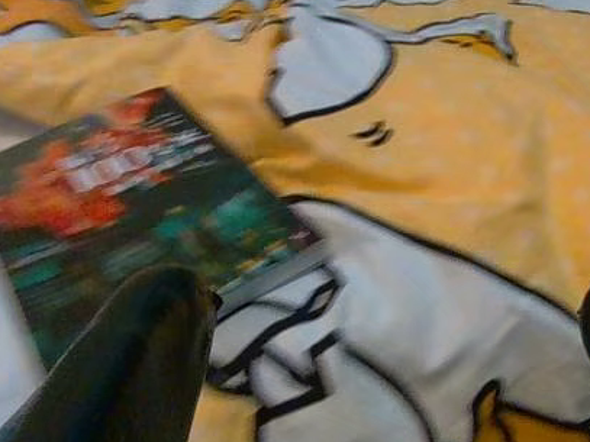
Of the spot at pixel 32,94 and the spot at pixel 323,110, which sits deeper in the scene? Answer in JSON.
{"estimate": "spot at pixel 32,94"}

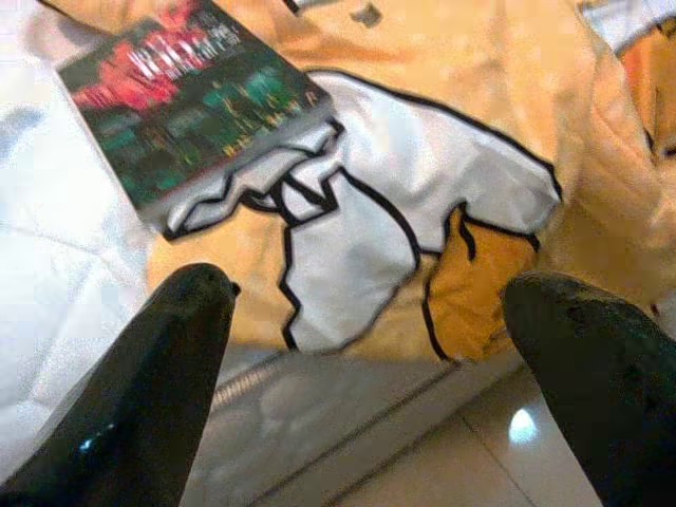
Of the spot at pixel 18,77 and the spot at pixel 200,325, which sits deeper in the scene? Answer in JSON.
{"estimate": "spot at pixel 18,77"}

